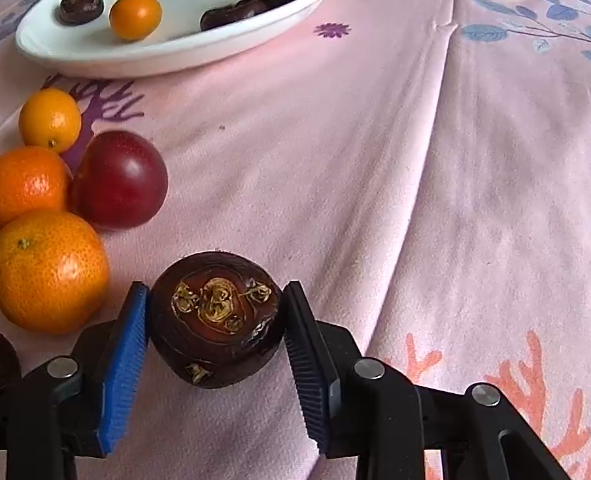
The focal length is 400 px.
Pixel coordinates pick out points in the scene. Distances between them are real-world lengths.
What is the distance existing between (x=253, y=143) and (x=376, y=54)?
0.107 m

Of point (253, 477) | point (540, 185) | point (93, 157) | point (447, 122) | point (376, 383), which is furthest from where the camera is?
point (447, 122)

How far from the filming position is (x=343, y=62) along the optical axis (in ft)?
0.736

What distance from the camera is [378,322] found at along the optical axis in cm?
13.4

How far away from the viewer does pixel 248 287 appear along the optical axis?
0.365 ft

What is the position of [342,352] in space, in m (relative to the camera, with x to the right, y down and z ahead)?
(0.012, 0.027, 0.093)

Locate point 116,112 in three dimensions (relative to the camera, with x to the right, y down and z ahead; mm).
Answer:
(-102, -73, 206)

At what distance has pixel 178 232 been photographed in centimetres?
16.0

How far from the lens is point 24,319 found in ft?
0.363

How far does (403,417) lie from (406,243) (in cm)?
9.0

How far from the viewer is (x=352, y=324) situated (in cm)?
13.4

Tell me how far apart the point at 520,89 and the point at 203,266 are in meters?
0.206

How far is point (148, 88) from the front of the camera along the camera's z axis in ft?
0.710

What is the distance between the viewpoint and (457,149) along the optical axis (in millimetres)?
178

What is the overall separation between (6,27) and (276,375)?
45.5cm

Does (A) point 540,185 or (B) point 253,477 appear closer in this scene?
(B) point 253,477

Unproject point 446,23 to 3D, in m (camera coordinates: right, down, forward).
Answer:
(0.118, -0.151, 0.251)

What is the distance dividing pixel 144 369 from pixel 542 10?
385 millimetres

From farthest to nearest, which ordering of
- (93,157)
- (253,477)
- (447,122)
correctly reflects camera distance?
1. (447,122)
2. (93,157)
3. (253,477)

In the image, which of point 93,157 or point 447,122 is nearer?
point 93,157

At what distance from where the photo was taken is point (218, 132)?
19.3 cm

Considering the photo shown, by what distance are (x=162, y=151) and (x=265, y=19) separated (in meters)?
0.090
